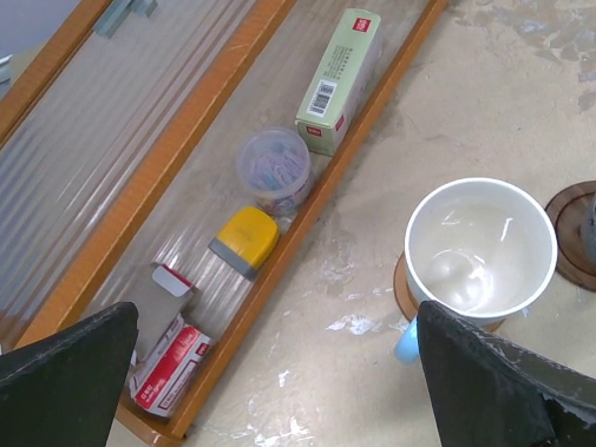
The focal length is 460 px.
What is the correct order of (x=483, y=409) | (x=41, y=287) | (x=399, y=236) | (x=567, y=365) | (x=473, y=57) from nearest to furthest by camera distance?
(x=483, y=409) < (x=41, y=287) < (x=567, y=365) < (x=399, y=236) < (x=473, y=57)

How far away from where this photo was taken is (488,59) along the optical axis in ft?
1.384

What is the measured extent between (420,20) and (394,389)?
324mm

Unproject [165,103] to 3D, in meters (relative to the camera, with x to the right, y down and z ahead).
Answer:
(-0.081, -0.074, 0.284)

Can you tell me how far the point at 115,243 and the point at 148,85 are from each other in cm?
10.7

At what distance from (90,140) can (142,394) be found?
0.186m

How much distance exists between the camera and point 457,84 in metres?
0.420

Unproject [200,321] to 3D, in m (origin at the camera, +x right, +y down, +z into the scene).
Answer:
(-0.083, 0.083, 0.388)

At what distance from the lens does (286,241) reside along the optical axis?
0.374 m

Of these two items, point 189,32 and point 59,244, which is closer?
point 59,244

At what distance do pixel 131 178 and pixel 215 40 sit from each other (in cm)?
10.3

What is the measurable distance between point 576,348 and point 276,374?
0.224 metres

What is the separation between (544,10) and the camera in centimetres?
42.7

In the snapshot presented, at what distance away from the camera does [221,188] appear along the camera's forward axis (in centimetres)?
43.2

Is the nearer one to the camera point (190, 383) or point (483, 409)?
point (483, 409)

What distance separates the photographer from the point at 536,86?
403mm

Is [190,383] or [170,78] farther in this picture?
[190,383]

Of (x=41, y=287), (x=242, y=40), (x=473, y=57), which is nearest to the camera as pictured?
(x=41, y=287)

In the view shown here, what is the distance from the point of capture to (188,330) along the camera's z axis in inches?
13.64

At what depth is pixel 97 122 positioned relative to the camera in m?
0.290

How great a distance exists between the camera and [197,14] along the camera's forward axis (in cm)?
30.3

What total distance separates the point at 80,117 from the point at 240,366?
0.220 meters

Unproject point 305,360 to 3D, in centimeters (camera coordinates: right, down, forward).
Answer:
(0.6, 10.9, 36.2)
